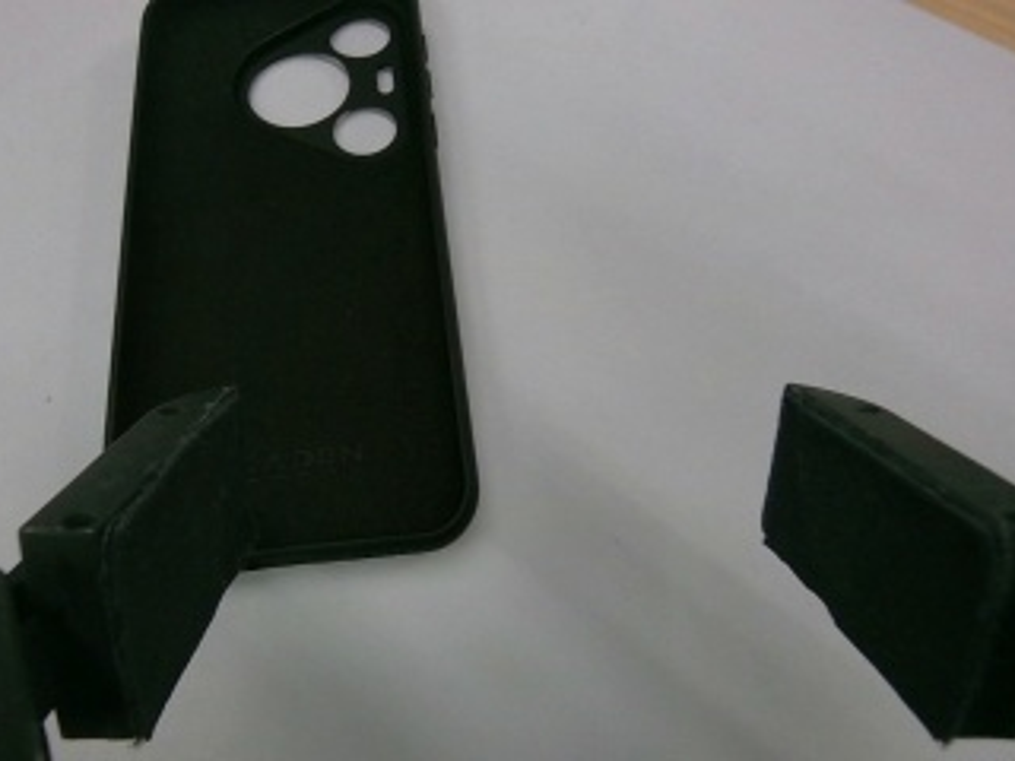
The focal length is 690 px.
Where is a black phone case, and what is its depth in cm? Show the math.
Location: (290, 299)
Opposite edges: (122, 283), (448, 283)
Size in the image = 448 − 122 = 326 px
Real size ≈ 7.9 cm
Depth = focal length × real size / size in the image = 690 × 7.9 / 326 = 16.7 cm
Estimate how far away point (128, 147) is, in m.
0.190
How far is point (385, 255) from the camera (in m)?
0.171
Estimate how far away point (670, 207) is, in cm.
17.8
